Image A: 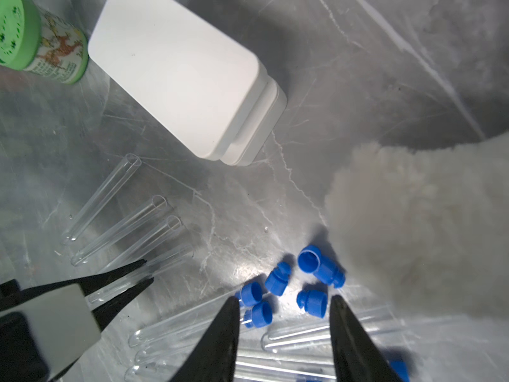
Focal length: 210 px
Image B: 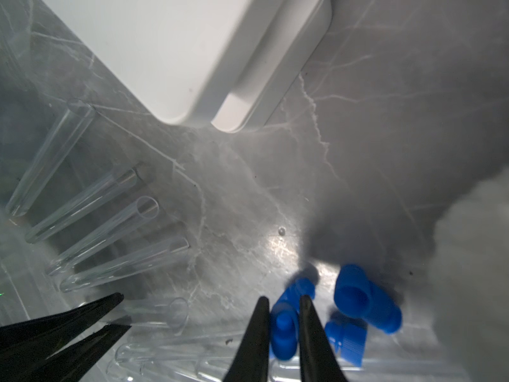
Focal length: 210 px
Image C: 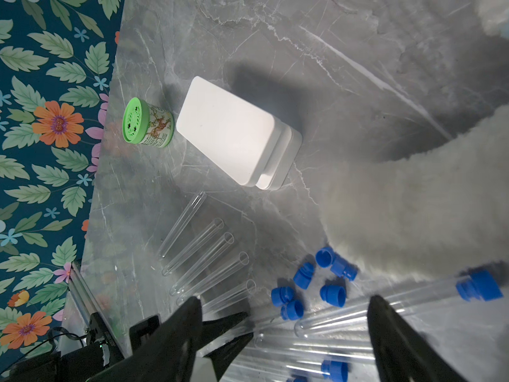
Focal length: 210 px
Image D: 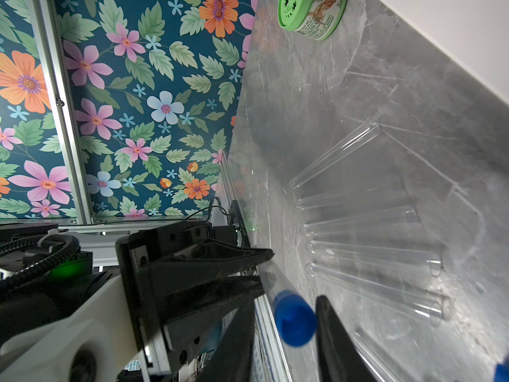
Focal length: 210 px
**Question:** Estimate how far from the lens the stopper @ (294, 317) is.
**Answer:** 83 millimeters

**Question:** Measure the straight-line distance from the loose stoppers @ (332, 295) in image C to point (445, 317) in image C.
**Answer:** 78 millimeters

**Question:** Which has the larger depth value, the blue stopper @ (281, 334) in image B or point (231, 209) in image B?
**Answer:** Point (231, 209) in image B

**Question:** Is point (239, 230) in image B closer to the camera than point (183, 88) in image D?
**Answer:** Yes

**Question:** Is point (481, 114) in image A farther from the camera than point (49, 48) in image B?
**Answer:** No

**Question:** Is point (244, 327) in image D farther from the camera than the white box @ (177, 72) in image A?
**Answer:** No

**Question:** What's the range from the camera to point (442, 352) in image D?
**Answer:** 130 millimeters

